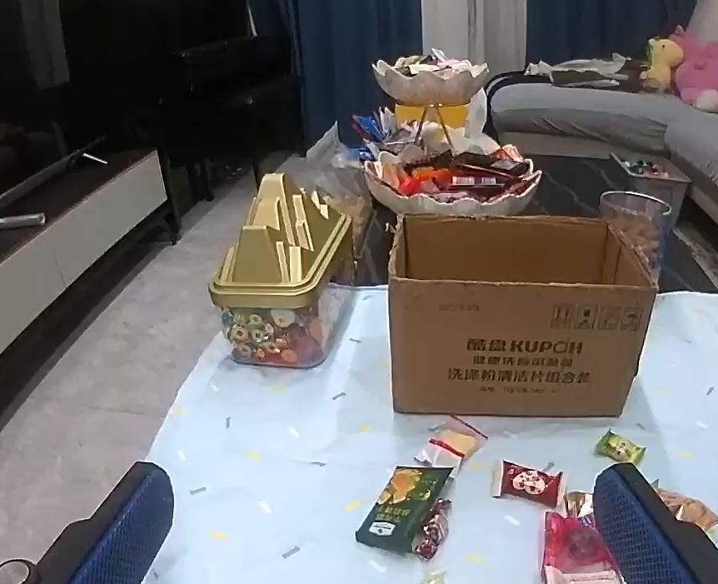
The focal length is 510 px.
measured distance the gold-lidded candy jar at (286,289) to the pink packet at (581,568) ... 0.378 m
the open cardboard box at (519,322) distance to camera ... 0.415 m
the gold-lidded candy jar at (286,289)-the dark green packet at (402,506) closer to camera ... The dark green packet
range to the red-and-white packet at (527,478) ... 0.389 m
the open cardboard box at (519,322) to the dark green packet at (402,506) straight line ... 0.179 m
estimated 3D distance, the red-and-white packet at (527,478) to the small green candy at (620,445) ... 0.102 m
point (700,2) → point (223,460) length ... 3.324 m
farther one between point (700,2) and the pink packet at (581,568) ... Point (700,2)
